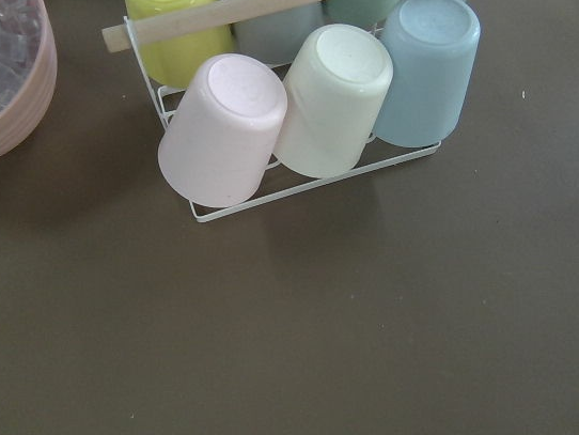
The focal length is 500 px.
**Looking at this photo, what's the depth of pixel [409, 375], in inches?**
It's roughly 15.7 in from the lens.

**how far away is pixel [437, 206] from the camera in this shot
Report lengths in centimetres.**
It's roughly 44.1 cm from the lens.

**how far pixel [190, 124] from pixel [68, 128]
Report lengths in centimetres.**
Roughly 20.8 cm.

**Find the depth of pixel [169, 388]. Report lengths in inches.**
Around 15.2 in.

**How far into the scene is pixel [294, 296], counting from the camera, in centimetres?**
Pixel [294, 296] sits about 41.2 cm away.

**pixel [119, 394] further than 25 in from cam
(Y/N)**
N

